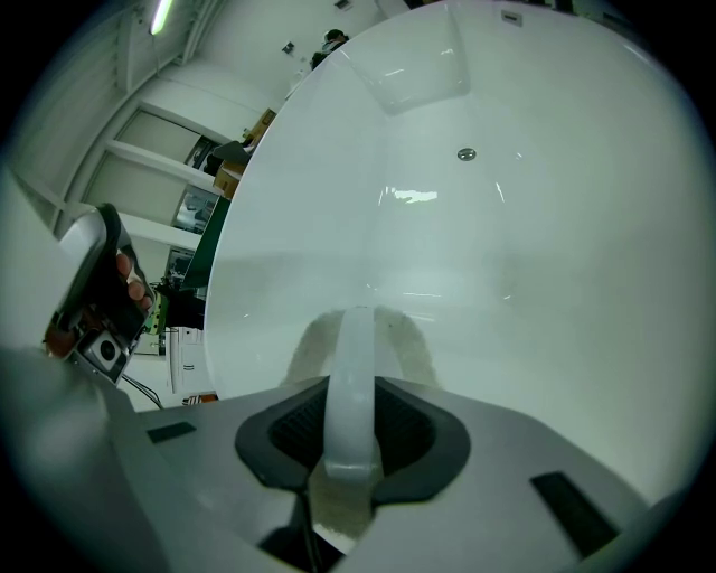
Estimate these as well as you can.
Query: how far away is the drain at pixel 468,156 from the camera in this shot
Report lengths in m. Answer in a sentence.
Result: The distance from the camera to the drain at pixel 468,156 is 0.427 meters.
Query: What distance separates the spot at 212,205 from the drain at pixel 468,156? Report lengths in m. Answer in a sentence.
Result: Taking depth into account, the spot at 212,205 and the drain at pixel 468,156 are 3.261 meters apart.
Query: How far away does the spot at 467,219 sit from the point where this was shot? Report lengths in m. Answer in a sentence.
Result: The photo places the spot at 467,219 at a depth of 0.424 meters.
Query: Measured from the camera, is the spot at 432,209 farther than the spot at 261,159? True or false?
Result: true
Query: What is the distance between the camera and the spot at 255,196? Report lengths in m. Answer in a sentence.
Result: The spot at 255,196 lies at roughly 0.348 meters from the camera.
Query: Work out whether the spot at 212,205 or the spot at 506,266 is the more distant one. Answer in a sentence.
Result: Between the spot at 212,205 and the spot at 506,266, the more distant from the lens is the spot at 212,205.
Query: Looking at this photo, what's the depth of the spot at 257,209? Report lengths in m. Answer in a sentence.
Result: The camera sees the spot at 257,209 at a depth of 0.361 meters.
